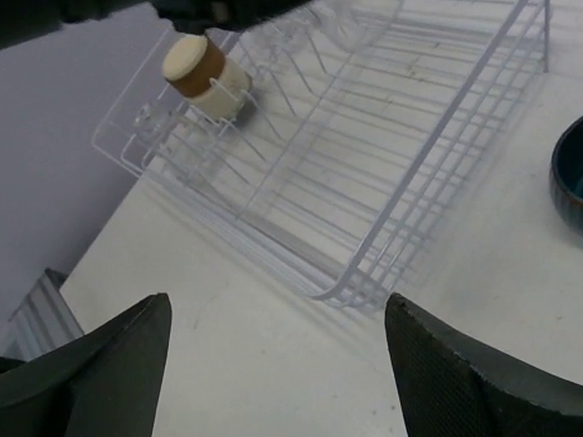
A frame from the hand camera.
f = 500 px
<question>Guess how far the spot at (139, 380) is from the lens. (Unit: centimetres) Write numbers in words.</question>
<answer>Eleven centimetres</answer>
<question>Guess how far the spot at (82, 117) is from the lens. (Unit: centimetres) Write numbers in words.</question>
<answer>Sixty-six centimetres</answer>
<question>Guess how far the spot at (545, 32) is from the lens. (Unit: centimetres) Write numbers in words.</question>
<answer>Thirty-nine centimetres</answer>
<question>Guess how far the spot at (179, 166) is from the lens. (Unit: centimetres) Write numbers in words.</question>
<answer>Sixty-three centimetres</answer>
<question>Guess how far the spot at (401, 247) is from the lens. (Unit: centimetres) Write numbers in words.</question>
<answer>Forty-two centimetres</answer>
